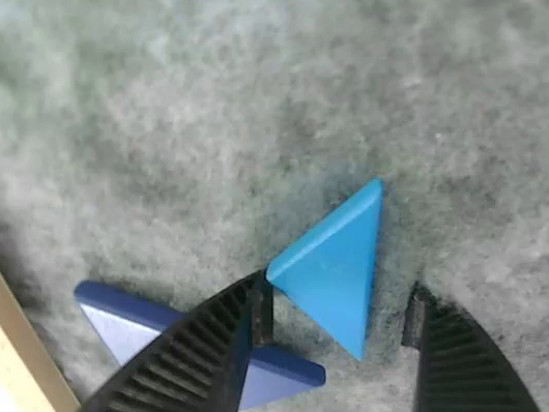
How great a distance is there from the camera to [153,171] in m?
0.104

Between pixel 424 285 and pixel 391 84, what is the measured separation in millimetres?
50

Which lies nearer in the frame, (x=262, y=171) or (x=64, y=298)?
(x=262, y=171)

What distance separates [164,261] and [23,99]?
46mm

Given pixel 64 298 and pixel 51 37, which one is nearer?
pixel 51 37

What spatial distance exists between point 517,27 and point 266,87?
0.048 meters

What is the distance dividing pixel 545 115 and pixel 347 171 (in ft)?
0.132

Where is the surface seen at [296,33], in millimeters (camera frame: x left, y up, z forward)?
(-4, 32, 89)

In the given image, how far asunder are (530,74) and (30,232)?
11.4 centimetres

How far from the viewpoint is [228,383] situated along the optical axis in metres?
0.092

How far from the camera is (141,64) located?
9.3 cm

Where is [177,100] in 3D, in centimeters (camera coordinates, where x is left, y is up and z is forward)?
(2.0, 2.1, 9.6)

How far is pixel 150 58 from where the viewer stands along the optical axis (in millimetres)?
93

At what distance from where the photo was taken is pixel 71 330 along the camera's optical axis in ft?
0.420

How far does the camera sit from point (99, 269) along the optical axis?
11.8cm

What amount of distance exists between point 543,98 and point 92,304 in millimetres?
108

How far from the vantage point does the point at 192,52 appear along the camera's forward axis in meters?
0.092

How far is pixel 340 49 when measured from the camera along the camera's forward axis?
0.089 metres

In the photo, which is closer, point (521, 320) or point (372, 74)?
point (372, 74)

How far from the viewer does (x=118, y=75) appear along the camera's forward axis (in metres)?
0.095

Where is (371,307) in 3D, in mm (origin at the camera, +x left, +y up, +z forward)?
(-24, -26, 117)
